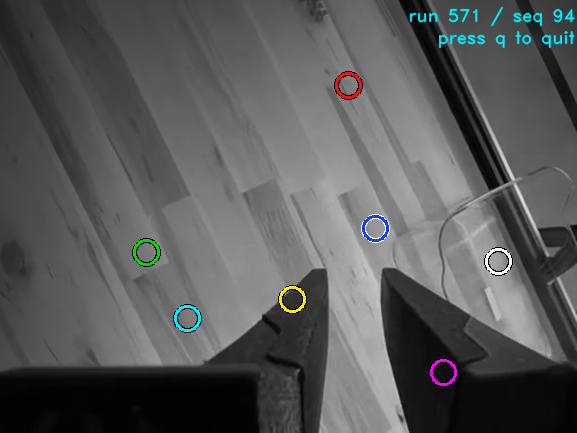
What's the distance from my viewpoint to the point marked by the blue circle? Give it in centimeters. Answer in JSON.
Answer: {"answer_cm": 42.2}
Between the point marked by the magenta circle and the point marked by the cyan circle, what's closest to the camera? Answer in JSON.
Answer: {"answer": "point marked by the magenta circle"}
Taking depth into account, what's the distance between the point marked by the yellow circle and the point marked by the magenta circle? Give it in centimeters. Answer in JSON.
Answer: {"answer_cm": 3.4}
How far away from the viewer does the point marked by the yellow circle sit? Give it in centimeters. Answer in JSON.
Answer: {"answer_cm": 8.5}
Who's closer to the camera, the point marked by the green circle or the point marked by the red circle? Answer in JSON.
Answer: {"answer": "point marked by the green circle"}
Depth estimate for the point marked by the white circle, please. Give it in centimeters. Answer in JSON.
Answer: {"answer_cm": 45.0}
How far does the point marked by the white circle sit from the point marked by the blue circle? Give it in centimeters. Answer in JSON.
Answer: {"answer_cm": 16.5}
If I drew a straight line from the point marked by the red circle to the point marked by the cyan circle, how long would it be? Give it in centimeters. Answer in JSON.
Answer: {"answer_cm": 29.5}
